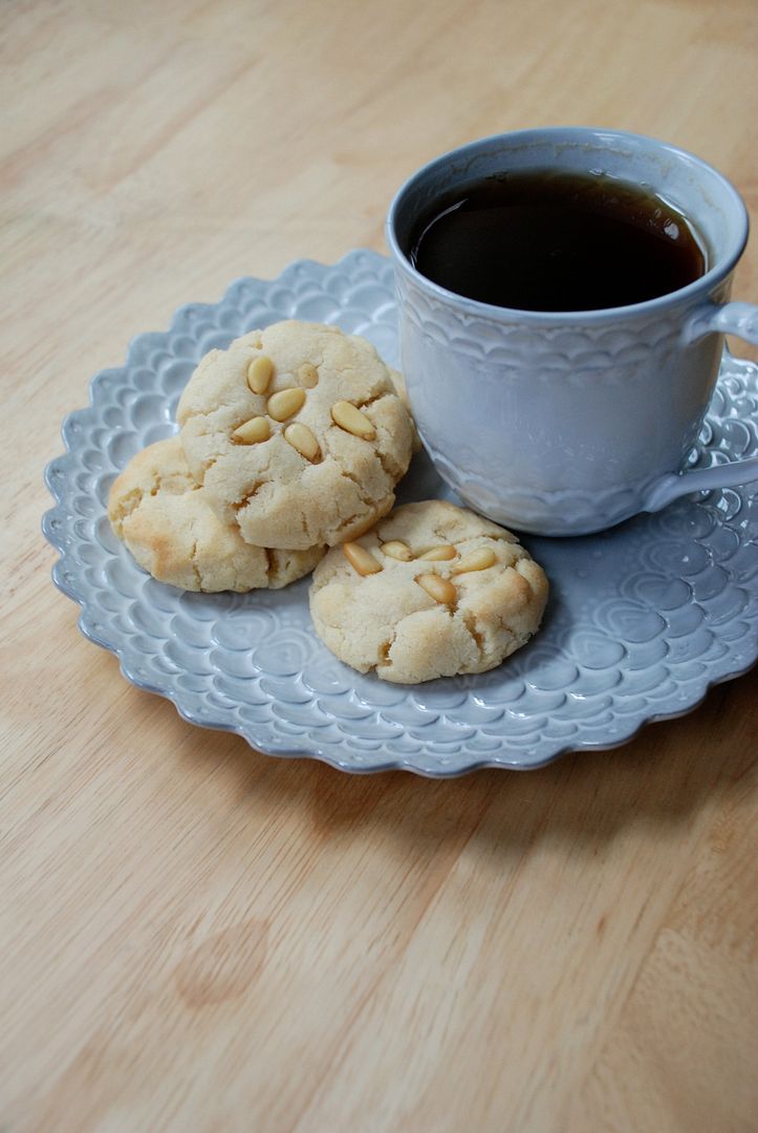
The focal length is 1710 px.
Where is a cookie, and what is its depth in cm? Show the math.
Pixel: (429, 595)
Endpoints: (310, 606), (546, 581)
Size in pixels = √((546 − 310)² + (606 − 581)²) = 237 px
Physical size ≈ 5.8 cm
Distance = focal length × physical size / size in pixels = 1710 × 5.8 / 237 = 41.8 cm
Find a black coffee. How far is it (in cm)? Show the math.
Pixel: (557, 242)
Endpoints: (411, 236), (699, 247)
Size in pixels = √((699 − 411)² + (247 − 236)²) = 288 px
Physical size ≈ 7.4 cm
Distance = focal length × physical size / size in pixels = 1710 × 7.4 / 288 = 43.9 cm
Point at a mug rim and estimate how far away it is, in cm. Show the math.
Pixel: (572, 316)
Endpoints: (385, 228), (745, 235)
Size in pixels = √((745 − 385)² + (235 − 228)²) = 360 px
Physical size ≈ 8.3 cm
Distance = focal length × physical size / size in pixels = 1710 × 8.3 / 360 = 39.4 cm
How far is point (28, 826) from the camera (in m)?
0.406
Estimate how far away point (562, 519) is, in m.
0.437
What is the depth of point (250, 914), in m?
0.387
